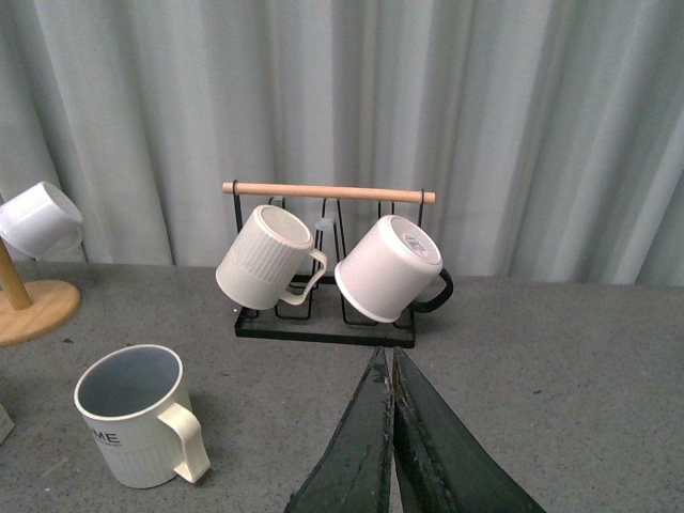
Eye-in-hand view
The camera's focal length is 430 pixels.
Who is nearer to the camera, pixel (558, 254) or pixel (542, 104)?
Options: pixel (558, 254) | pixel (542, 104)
pixel (542, 104)
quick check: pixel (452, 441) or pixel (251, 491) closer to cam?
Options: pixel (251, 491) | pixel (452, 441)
pixel (452, 441)
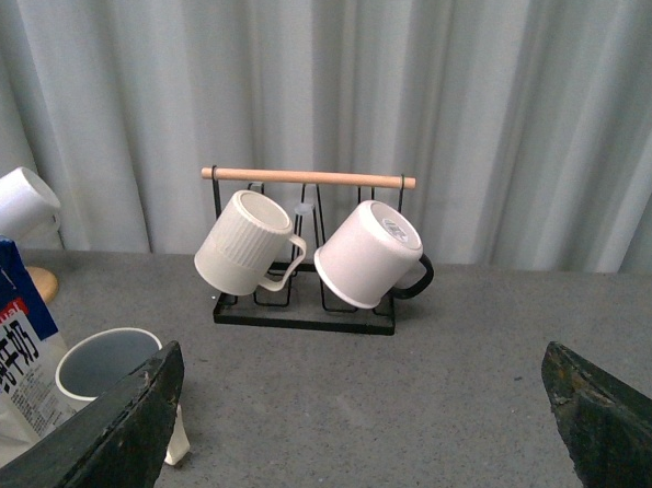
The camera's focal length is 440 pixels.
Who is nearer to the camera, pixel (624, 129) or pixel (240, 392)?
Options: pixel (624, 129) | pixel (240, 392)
pixel (240, 392)
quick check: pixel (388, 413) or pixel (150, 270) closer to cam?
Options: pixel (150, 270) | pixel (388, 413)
pixel (388, 413)
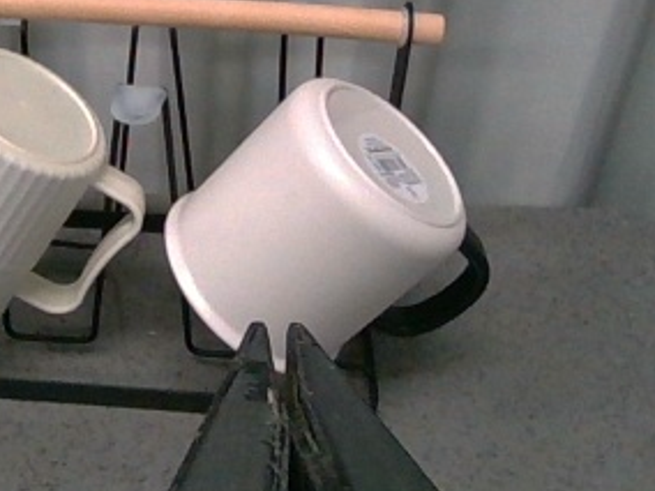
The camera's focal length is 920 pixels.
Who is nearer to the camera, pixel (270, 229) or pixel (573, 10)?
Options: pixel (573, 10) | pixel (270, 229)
pixel (270, 229)
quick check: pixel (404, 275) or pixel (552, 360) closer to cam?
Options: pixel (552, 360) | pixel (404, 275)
pixel (404, 275)
